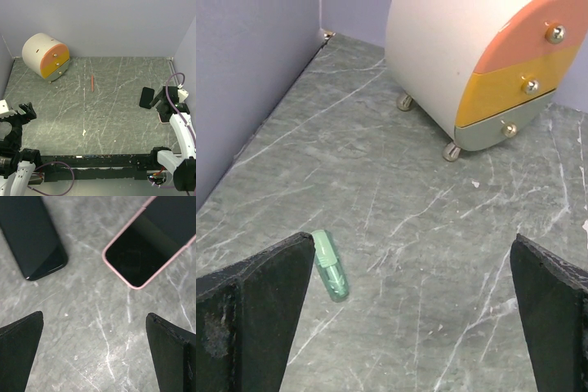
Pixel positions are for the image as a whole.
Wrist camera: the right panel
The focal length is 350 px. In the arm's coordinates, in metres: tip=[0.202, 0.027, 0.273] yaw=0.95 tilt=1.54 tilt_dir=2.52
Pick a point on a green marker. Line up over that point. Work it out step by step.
Green marker: pixel (330, 266)
Where the gripper would land: (361, 370)
Gap right in the picture ≈ -0.048 m
Gap up in the picture ≈ 0.105 m
Picture right, in the arm's axes = (cos(yaw), sin(yaw)) = (cos(0.95), sin(0.95)) = (0.582, 0.813)
Picture up, in the arm's axes = (-sin(yaw), cos(yaw)) = (-0.813, 0.582)
Move = gap right · picture right + gap up · picture up = -0.048 · (0.582, 0.813) + 0.105 · (-0.813, 0.582) = (-0.113, 0.022) m
New position = tip + move = (0.202, 0.027) + (-0.113, 0.022) = (0.089, 0.049) m
Length of the move = √((-0.113)² + 0.022²) = 0.115 m
Lined up before the move (within 0.02 m)? 0.115 ≥ 0.02, so no
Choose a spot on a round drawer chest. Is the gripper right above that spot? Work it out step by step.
Round drawer chest: pixel (472, 66)
Where the gripper would land: (361, 370)
Gap right in the picture ≈ 0.073 m
Gap up in the picture ≈ 0.277 m
Picture right, in the arm's axes = (cos(yaw), sin(yaw)) = (cos(0.95), sin(0.95)) = (0.582, 0.813)
Picture up, in the arm's axes = (-sin(yaw), cos(yaw)) = (-0.813, 0.582)
Move = gap right · picture right + gap up · picture up = 0.073 · (0.582, 0.813) + 0.277 · (-0.813, 0.582) = (-0.183, 0.221) m
New position = tip + move = (0.202, 0.027) + (-0.183, 0.221) = (0.019, 0.248) m
Length of the move = √((-0.183)² + 0.221²) = 0.287 m
Lined up (within 0.02 m)? 0.287 ≥ 0.02, so no
